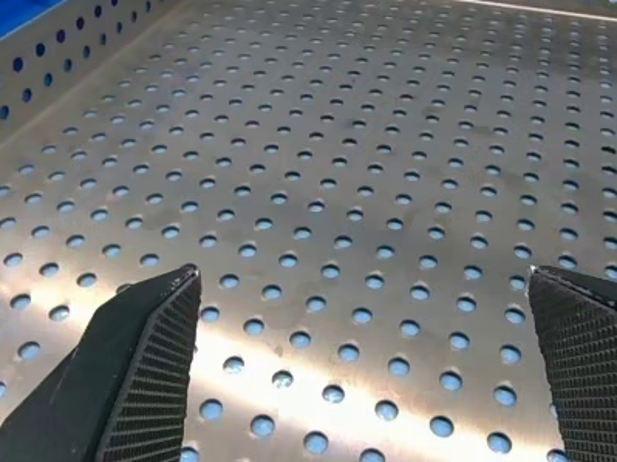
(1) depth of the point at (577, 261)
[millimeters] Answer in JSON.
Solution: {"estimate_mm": 232}
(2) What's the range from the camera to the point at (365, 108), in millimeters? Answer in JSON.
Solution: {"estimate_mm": 314}
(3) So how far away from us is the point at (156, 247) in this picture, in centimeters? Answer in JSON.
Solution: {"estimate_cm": 23.2}
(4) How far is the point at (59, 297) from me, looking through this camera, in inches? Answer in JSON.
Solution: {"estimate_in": 8.4}
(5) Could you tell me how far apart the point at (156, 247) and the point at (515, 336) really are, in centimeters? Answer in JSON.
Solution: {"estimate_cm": 13.2}
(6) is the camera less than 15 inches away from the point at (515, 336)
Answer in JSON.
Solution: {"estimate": true}
